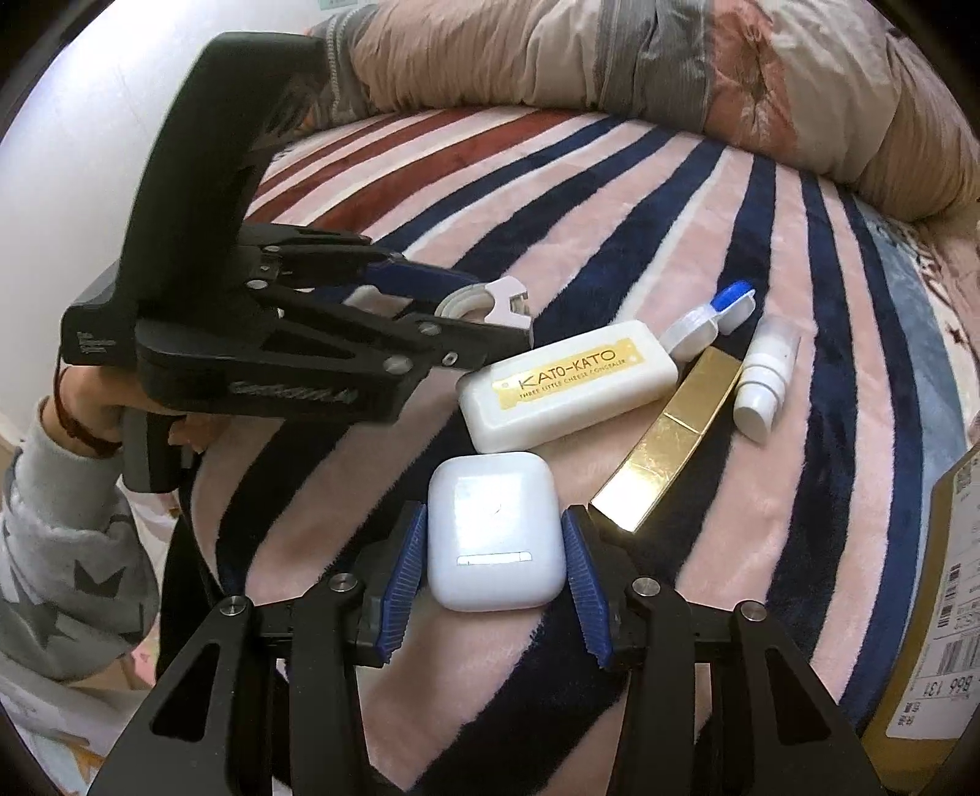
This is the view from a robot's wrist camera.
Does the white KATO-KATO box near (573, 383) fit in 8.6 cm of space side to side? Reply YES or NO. YES.
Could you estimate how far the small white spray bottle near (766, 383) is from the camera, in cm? 11.6 cm.
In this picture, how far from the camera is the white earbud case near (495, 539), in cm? 10.5 cm.
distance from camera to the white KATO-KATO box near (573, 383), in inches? 5.2 in.
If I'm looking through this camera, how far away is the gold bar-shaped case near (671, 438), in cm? 11.7 cm.
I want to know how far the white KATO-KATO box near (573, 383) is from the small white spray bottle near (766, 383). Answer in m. 0.078 m.
